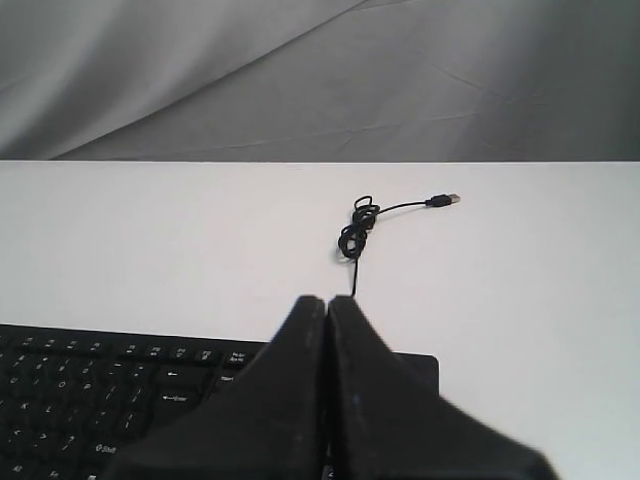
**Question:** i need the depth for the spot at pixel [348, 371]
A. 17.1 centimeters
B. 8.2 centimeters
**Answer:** B.

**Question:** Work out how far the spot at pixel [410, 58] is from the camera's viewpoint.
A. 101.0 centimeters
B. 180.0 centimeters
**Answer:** A.

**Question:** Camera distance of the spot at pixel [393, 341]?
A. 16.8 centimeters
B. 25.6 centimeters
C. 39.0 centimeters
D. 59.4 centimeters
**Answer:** C.

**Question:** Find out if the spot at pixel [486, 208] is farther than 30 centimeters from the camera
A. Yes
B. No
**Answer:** A.

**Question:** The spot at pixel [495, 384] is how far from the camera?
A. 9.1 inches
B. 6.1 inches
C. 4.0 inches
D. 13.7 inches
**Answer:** D.

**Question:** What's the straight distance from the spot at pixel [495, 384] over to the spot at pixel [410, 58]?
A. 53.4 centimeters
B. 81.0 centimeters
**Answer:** B.

